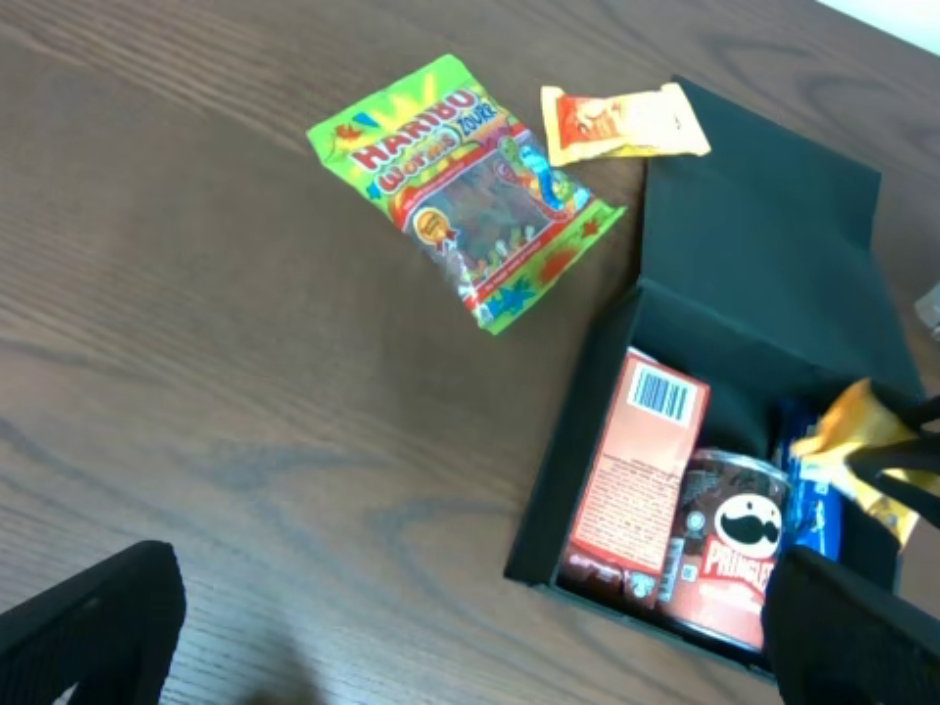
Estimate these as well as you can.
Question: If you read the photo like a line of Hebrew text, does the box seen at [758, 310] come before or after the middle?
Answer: Before

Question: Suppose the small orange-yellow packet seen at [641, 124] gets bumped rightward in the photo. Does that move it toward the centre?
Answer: No

